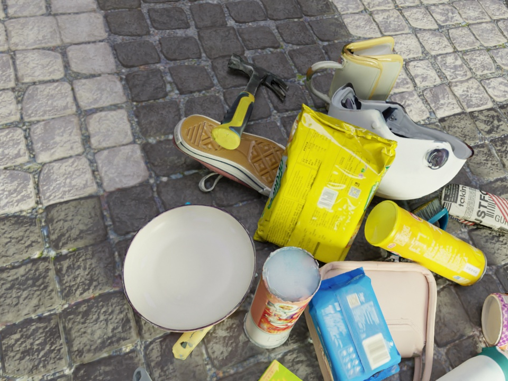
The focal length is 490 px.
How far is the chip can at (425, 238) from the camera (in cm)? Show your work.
Edge pixels: (367, 216), (483, 273)
Actual size across the view: about 20.6 cm
Size in the image = sqrt((483 - 367)^2 + (273 - 216)^2) = 129 px
Depth = focal length * actual size / size in the image = 490 * 20.6 / 129 = 78.2 cm
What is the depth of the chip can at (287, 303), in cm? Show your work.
Edge pixels: (305, 249), (256, 346)
Actual size across the view: about 14.2 cm
Size in the image = sqrt((305 - 256)^2 + (346 - 249)^2) = 109 px
Depth = focal length * actual size / size in the image = 490 * 14.2 / 109 = 63.8 cm
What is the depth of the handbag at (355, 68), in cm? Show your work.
Edge pixels: (305, 84), (403, 64)
Actual size across the view: about 18.6 cm
Size in the image = sqrt((403 - 305)^2 + (84 - 64)^2) = 100 px
Depth = focal length * actual size / size in the image = 490 * 18.6 / 100 = 91.1 cm
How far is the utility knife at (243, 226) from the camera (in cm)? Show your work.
Edge pixels: (186, 202), (257, 275)
Actual size across the view: about 16.2 cm
Size in the image = sqrt((257 - 186)^2 + (275 - 202)^2) = 102 px
Depth = focal length * actual size / size in the image = 490 * 16.2 / 102 = 77.8 cm
